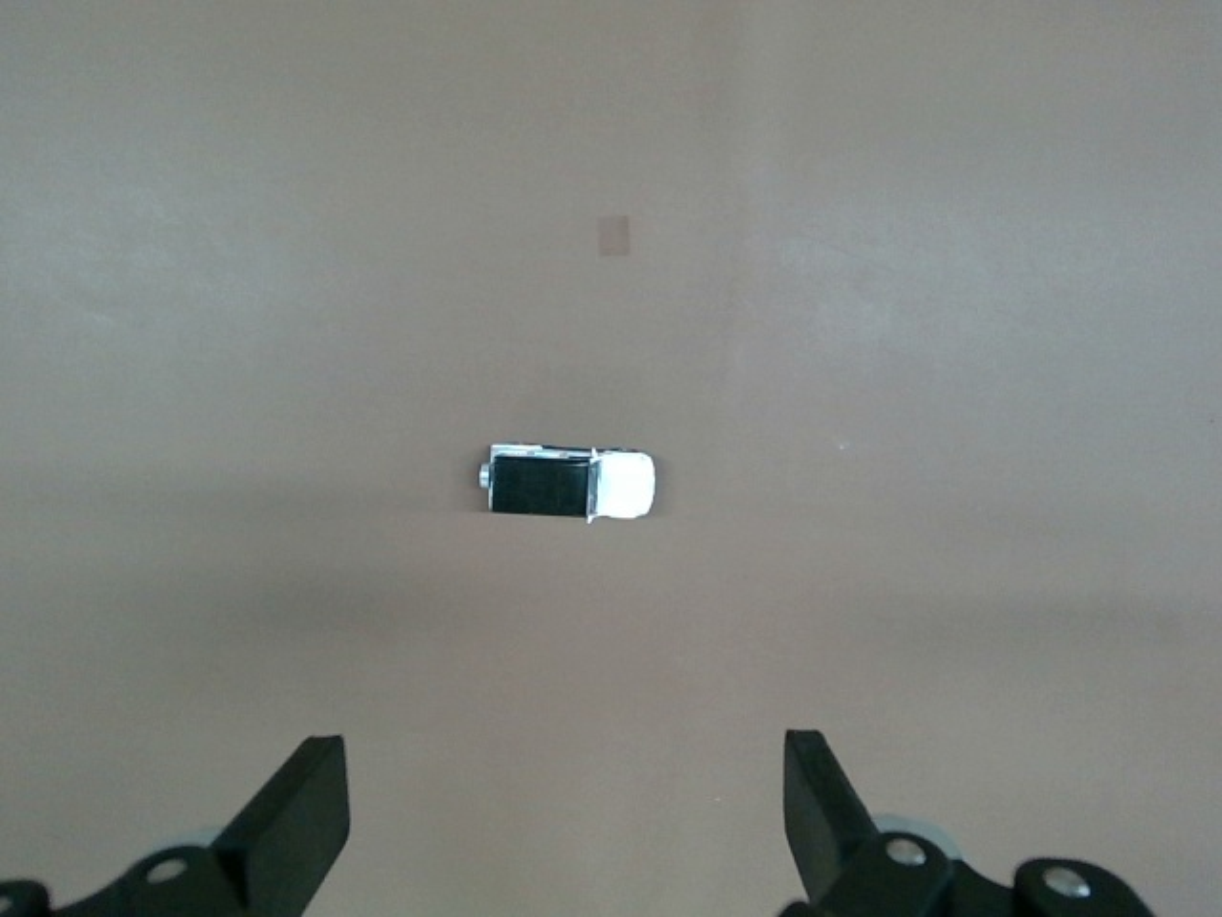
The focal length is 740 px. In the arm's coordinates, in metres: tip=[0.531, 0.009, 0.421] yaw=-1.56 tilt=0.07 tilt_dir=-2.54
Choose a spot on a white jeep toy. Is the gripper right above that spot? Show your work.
White jeep toy: pixel (568, 486)
Where the gripper would land: (583, 476)
Gap right in the picture ≈ -0.011 m
Gap up in the picture ≈ -0.007 m
Picture right, in the arm's axes = (cos(yaw), sin(yaw)) = (cos(-1.56), sin(-1.56)) = (0.011, -1.000)
Picture up, in the arm's axes = (-sin(yaw), cos(yaw)) = (1.000, 0.011)
Move = gap right × picture right + gap up × picture up = -0.011 × (0.011, -1.000) + (-0.007) × (1.000, 0.011) = (-0.007, 0.011) m
Target = tip + move = (0.531, 0.009) + (-0.007, 0.011) = (0.524, 0.020) m
Length of the move = √((-0.007)² + 0.011²) = 0.013 m
Lined up (within 0.02 m)? 0.013 < 0.02, so yes
